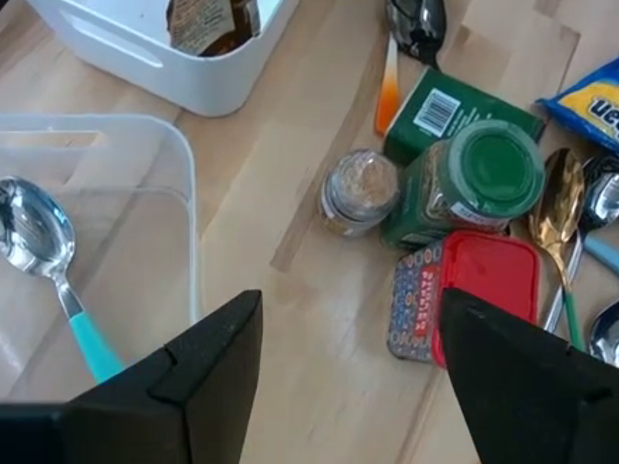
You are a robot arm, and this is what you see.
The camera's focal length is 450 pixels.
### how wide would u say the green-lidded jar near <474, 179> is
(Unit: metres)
I'd put it at 0.040 m.

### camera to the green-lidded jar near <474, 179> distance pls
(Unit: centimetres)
Close to 18.9 cm.

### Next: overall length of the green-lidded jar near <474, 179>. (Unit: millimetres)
close to 67 mm

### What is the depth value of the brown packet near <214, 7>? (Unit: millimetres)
Maybe 232 mm.

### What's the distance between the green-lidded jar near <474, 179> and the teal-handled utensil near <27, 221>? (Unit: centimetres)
They're about 22.5 cm apart.

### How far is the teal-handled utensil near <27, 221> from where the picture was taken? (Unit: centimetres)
The teal-handled utensil near <27, 221> sits about 23.8 cm away.

